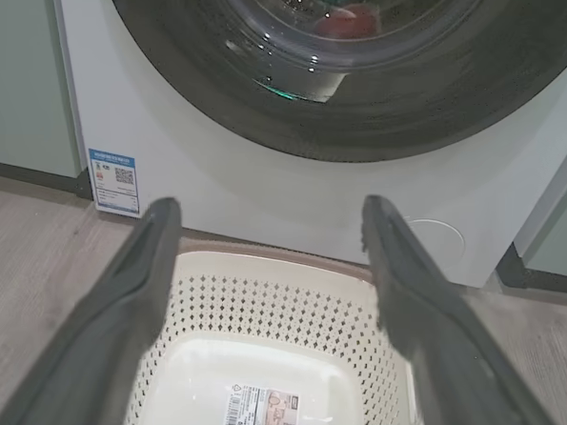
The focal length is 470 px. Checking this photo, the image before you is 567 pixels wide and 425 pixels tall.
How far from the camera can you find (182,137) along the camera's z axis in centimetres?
62.0

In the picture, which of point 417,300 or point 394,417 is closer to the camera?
point 417,300

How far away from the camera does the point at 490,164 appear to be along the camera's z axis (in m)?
0.567

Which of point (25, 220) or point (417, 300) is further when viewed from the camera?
point (25, 220)

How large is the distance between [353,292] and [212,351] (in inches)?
7.92

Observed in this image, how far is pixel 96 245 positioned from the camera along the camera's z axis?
2.444 ft

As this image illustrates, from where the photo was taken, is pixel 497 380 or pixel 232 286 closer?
pixel 497 380

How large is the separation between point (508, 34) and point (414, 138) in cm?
14.0

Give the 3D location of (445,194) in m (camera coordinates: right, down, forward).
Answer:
(0.211, -0.023, 0.612)

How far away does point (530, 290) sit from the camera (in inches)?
30.78

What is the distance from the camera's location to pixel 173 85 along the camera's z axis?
52.2 cm

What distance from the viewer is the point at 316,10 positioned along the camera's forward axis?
0.490 m

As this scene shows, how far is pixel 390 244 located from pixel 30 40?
0.612 m

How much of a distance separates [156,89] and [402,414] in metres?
0.451

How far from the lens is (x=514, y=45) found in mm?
424

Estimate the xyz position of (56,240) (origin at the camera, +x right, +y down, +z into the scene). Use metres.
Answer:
(-0.356, 0.043, 0.745)

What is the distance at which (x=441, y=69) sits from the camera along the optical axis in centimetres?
45.8

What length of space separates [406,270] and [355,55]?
1.507 feet

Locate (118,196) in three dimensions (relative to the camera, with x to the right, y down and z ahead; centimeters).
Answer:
(-25.3, -2.5, 72.4)

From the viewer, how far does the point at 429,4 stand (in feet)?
1.488

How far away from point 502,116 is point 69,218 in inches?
26.18

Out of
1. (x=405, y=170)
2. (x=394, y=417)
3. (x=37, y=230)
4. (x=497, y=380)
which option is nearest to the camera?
(x=497, y=380)

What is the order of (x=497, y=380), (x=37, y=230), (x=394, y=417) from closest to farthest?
(x=497, y=380) → (x=394, y=417) → (x=37, y=230)
